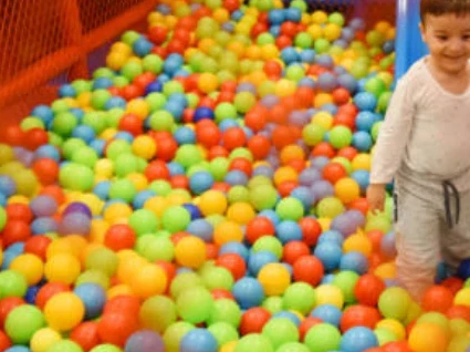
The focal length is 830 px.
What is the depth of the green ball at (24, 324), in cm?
213.5
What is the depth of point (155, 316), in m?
2.164
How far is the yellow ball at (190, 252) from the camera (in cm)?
246.3
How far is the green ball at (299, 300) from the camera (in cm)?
231.4
